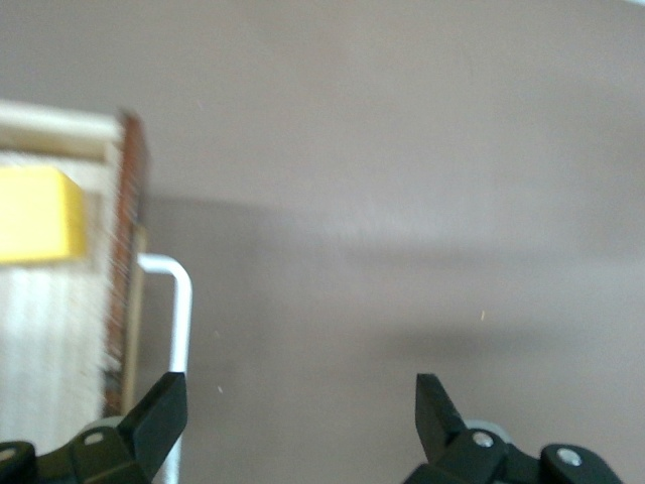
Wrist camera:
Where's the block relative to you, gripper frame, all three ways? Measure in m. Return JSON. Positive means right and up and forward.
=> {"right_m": -0.186, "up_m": 0.074, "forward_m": 0.106}
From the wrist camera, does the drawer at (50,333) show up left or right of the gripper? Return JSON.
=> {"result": "left"}
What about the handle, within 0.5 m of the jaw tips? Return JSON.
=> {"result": true}
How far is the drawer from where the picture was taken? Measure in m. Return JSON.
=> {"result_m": 0.300}
